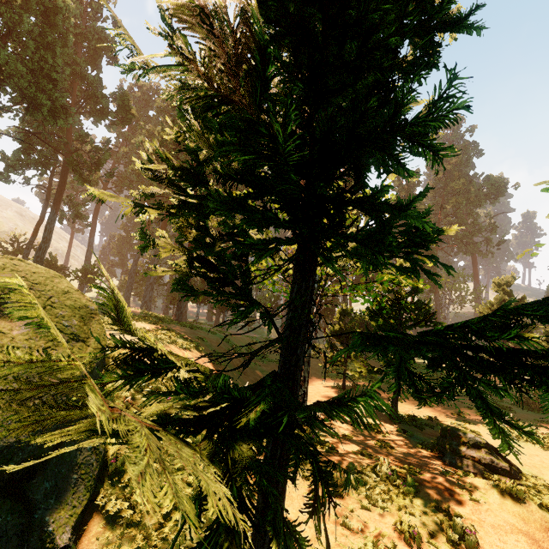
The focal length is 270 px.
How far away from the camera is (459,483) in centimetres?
795

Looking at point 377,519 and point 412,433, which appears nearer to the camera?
point 377,519

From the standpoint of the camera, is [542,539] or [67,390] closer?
[67,390]

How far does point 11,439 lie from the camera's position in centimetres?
414

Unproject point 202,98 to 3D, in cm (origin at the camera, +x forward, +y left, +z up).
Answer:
(215, 57, 138)

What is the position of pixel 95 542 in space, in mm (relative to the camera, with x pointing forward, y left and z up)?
(4578, 2983, -4471)

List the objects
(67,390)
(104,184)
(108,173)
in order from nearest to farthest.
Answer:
1. (67,390)
2. (108,173)
3. (104,184)

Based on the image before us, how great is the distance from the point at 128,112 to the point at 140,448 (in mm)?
32024

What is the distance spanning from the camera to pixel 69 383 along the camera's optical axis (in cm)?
126

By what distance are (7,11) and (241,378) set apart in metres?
25.8

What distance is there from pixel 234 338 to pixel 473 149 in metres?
76.2

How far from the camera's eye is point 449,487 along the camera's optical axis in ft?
25.8

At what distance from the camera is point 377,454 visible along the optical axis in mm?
10422

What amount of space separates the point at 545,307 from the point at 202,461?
346 centimetres

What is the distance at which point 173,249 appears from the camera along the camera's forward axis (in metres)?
5.64

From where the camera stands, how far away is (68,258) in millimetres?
61219

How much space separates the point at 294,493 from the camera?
7.03 meters

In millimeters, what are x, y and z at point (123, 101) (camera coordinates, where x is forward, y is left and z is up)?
(25078, 13754, 15791)

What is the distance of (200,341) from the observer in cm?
1748

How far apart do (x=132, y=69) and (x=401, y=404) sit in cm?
2099

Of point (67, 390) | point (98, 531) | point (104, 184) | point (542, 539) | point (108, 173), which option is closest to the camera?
point (67, 390)

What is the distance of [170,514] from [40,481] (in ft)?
8.16
